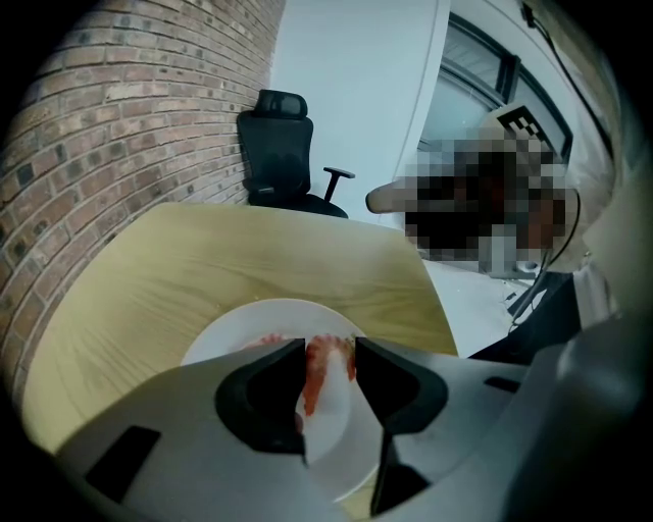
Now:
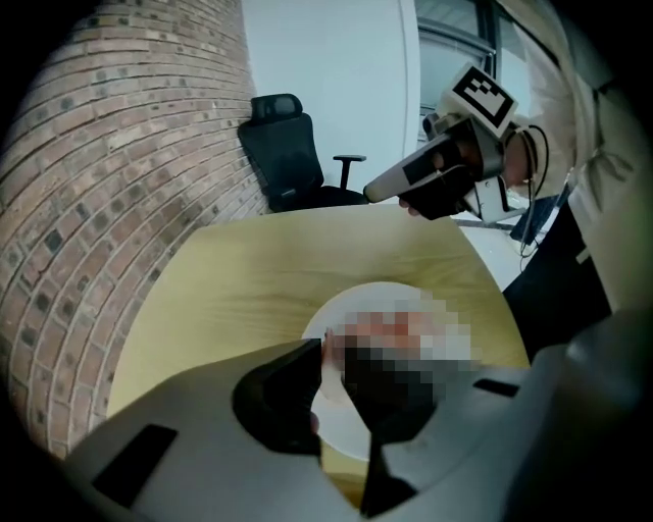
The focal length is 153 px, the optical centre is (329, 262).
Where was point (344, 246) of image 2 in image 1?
[285, 253]
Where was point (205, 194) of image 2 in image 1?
[184, 170]
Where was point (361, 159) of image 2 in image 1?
[350, 176]
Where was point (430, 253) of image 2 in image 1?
[377, 279]
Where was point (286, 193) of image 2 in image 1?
[263, 189]
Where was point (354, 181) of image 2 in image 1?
[338, 196]
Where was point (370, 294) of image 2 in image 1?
[287, 311]
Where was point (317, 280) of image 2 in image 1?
[241, 283]
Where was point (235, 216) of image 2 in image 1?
[209, 200]
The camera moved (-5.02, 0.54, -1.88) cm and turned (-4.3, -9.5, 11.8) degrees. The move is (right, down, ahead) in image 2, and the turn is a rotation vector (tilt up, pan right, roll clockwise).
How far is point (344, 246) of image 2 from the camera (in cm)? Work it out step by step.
In image 1: (285, 253)
Lens distortion: small
Corrected for the turn = (285, 253) rotated by (4.3, 9.5, -11.8) degrees = (309, 248)
Shift in x = 309 - 344 = -35 px
Pixels from centre = 309 - 329 = -20 px
Depth = (focal length · move right - pixels from centre · move ahead) / shift = (153 · (-5.02) - (-20) · (-1.88)) / (-35) = (-768.06 - 37.6) / (-35) = -805.66 / (-35) = 23.0 cm
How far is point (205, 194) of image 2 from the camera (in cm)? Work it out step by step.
In image 1: (184, 170)
Lens distortion: too large to triangulate
Depth by eye ≈ 52.7 cm
